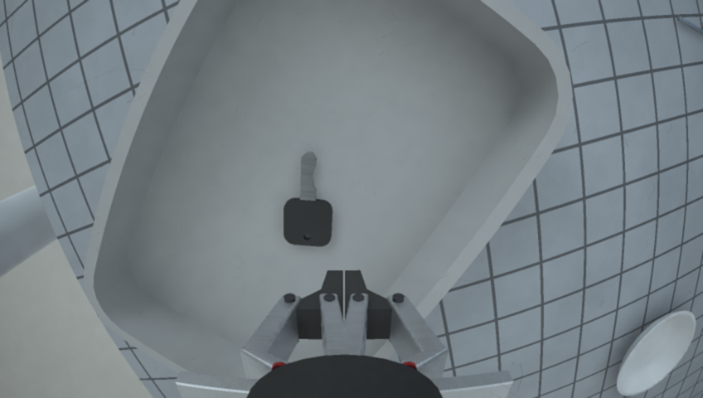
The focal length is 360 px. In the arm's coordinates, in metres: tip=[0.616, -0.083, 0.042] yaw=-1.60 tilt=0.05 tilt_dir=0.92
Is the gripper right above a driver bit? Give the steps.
Driver bit: at (690, 25)
Going straight down, the gripper lands at: (346, 241)
Gap right in the image ≈ 0.234 m
Gap up in the image ≈ 0.155 m
Image right, in the arm's axes = (cos(yaw), sin(yaw)) = (cos(-1.60), sin(-1.60)) = (-0.029, -1.000)
Image up, in the arm's axes = (-sin(yaw), cos(yaw)) = (1.000, -0.029)
Move = gap right × image right + gap up × image up = 0.234 × (-0.029, -1.000) + 0.155 × (1.000, -0.029) = (0.148, -0.238) m
Goal = tip + move = (0.616, -0.083) + (0.148, -0.238) = (0.764, -0.321) m
Distance to move = √(0.148² + (-0.238)²) = 0.280 m
Lined up (within 0.02 m)? 0.280 ≥ 0.02, so no
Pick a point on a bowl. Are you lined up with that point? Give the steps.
Bowl: at (656, 352)
Going straight down, the gripper lands at: (346, 241)
Gap right in the image ≈ 0.292 m
Gap up in the image ≈ -0.123 m
Image right, in the arm's axes = (cos(yaw), sin(yaw)) = (cos(-1.60), sin(-1.60)) = (-0.029, -1.000)
Image up, in the arm's axes = (-sin(yaw), cos(yaw)) = (1.000, -0.029)
Move = gap right × image right + gap up × image up = 0.292 × (-0.029, -1.000) + (-0.123) × (1.000, -0.029) = (-0.131, -0.288) m
Goal = tip + move = (0.616, -0.083) + (-0.131, -0.288) = (0.485, -0.371) m
Distance to move = √((-0.131)² + (-0.288)²) = 0.316 m
Lined up (within 0.02 m)? 0.316 ≥ 0.02, so no
